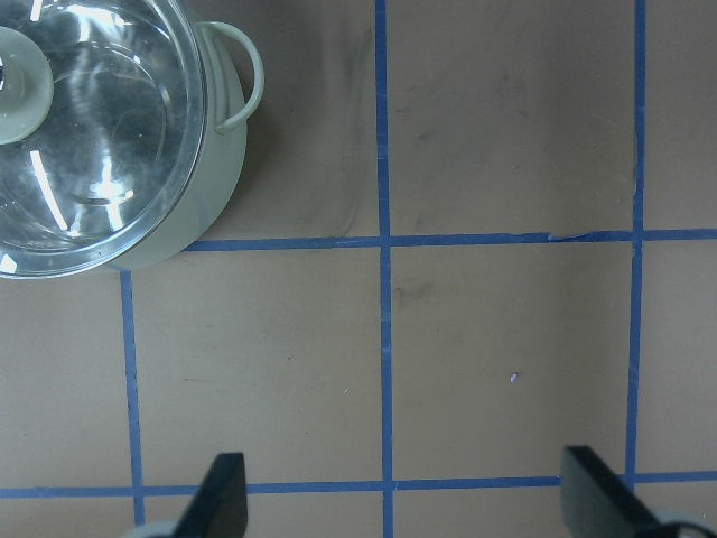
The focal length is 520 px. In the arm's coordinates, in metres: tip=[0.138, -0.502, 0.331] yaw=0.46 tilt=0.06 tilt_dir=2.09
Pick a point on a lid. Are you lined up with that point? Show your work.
Lid: at (103, 101)
Going straight down, the gripper lands at: (376, 318)
Offset right in the image ≈ -0.207 m
Offset up in the image ≈ 0.179 m
Image right, in the arm's axes = (cos(yaw), sin(yaw)) = (cos(0.46), sin(0.46)) = (0.896, 0.444)
Image up, in the arm's axes = (-sin(yaw), cos(yaw)) = (-0.444, 0.896)
Move = offset right · image right + offset up · image up = -0.207 · (0.896, 0.444) + 0.179 · (-0.444, 0.896) = (-0.265, 0.068) m
Target = tip + move = (0.138, -0.502) + (-0.265, 0.068) = (-0.127, -0.434) m
Length of the move = √((-0.265)² + 0.068²) = 0.274 m
Lined up (within 0.02 m)? 0.274 ≥ 0.02, so no
